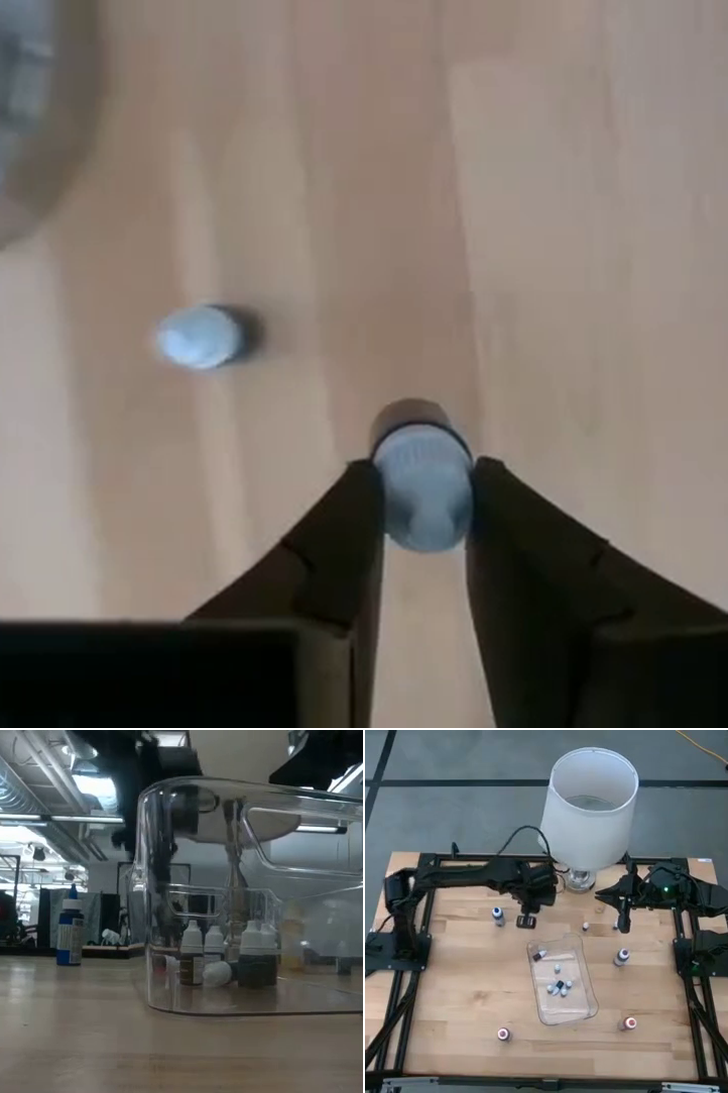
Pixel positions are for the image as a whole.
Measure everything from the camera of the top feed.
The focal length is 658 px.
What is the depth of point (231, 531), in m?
0.221
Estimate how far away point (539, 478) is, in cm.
20.4
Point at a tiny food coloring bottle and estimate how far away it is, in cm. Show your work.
Position in the image: (417, 470)
Edges: (383, 476), (470, 476)
Apparent span = 470 - 383 = 87 px
Actual span ≈ 1.3 cm
Distance from the camera = focal length * actual span / apparent span = 658 * 1.3 / 87 = 9.8 cm
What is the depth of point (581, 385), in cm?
20.1
